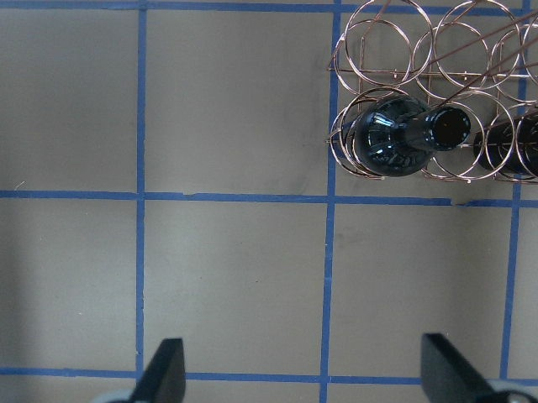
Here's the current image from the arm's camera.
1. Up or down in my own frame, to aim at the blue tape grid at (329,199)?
up
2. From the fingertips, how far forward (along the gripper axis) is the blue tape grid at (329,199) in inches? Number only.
13.5
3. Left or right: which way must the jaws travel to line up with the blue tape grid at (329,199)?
right
